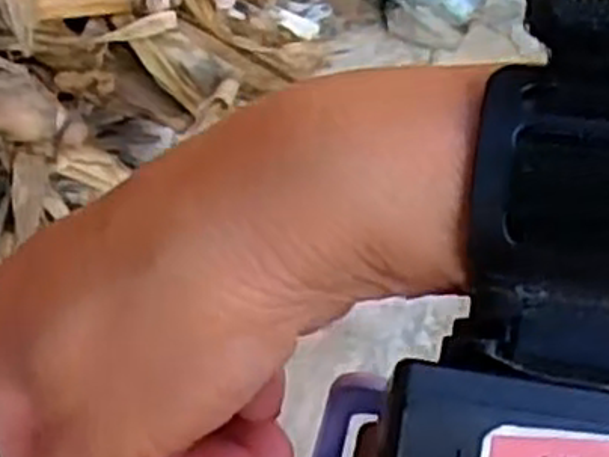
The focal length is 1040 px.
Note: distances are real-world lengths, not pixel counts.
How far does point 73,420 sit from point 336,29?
1.601 metres

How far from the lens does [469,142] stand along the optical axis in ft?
0.556

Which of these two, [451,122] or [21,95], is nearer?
[451,122]

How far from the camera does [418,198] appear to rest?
0.173 m

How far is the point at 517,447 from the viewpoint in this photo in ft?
0.579

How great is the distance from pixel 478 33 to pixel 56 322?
1.624 meters

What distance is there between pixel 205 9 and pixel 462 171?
0.530 m

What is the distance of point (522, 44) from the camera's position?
182.0 cm

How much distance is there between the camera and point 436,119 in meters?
0.171

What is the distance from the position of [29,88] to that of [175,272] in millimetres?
543

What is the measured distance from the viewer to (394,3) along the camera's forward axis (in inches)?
69.72

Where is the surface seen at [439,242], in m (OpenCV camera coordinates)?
(0.023, 0.002, 0.176)

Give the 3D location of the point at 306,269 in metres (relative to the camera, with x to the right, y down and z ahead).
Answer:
(0.001, 0.007, 0.184)

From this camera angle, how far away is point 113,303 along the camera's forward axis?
196 millimetres

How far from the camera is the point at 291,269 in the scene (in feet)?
0.605

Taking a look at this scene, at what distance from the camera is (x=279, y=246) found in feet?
0.599

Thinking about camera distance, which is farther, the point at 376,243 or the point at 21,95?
the point at 21,95

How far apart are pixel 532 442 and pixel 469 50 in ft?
5.451

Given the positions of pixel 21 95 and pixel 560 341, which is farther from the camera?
pixel 21 95

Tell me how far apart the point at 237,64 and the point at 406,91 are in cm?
52.1

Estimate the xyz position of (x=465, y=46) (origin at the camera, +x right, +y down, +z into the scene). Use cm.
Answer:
(27.4, -31.1, 175.0)
